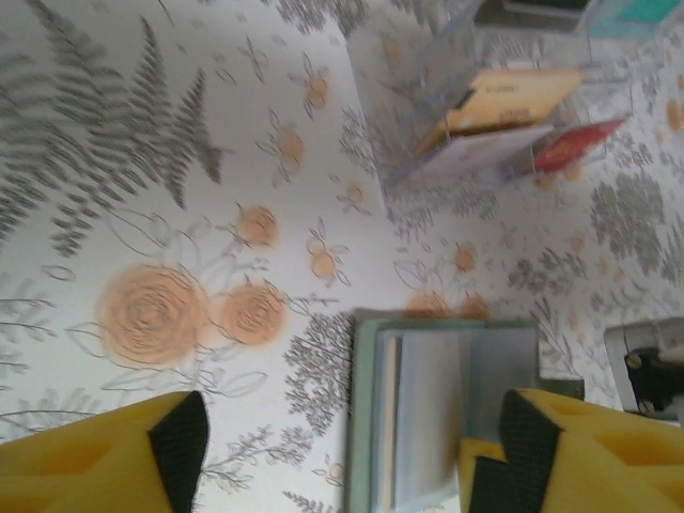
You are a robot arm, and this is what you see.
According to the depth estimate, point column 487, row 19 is 17.4 centimeters from the camera.
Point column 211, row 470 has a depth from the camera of 17.3 centimeters.
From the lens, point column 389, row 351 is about 21.7 centimeters away.
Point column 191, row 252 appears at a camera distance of 17.4 centimeters.
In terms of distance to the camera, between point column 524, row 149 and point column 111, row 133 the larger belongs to point column 524, row 149.
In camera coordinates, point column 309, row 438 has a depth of 19.9 centimeters.
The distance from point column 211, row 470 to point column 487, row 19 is 22.3 centimeters.
